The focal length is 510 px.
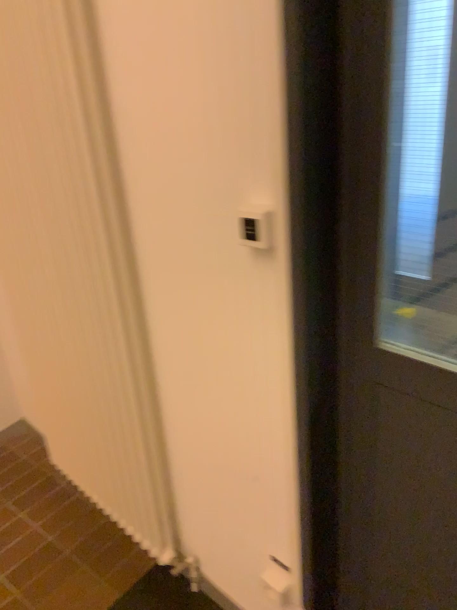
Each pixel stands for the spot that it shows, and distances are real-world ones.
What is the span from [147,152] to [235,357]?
489 millimetres

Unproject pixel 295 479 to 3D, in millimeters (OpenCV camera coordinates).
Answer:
(154, 411, 1156)

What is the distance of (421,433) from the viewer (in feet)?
3.25

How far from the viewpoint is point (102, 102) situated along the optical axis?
113cm

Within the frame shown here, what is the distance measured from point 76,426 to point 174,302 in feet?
2.77

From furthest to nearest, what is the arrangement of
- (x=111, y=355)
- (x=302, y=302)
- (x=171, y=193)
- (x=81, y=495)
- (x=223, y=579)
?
(x=81, y=495)
(x=223, y=579)
(x=111, y=355)
(x=171, y=193)
(x=302, y=302)

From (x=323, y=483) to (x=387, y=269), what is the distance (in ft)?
1.87

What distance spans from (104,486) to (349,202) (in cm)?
139

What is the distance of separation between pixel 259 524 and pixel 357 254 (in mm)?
801

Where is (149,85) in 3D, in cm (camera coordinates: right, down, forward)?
(-16, -43, 103)

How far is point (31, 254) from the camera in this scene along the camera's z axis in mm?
1491

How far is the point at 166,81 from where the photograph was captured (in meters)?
1.01

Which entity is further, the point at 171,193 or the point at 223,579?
the point at 223,579

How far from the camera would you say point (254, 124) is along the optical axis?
90cm

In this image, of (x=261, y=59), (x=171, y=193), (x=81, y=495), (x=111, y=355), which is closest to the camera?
(x=261, y=59)

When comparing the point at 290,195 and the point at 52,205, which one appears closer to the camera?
the point at 290,195

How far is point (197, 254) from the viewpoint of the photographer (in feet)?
3.65

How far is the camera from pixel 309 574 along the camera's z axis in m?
1.30

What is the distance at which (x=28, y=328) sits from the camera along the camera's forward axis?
173 cm

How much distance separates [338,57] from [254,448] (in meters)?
0.85

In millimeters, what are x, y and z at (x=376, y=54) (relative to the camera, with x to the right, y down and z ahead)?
(230, -377, 786)

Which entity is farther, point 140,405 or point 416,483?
point 140,405

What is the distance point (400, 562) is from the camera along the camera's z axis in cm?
115
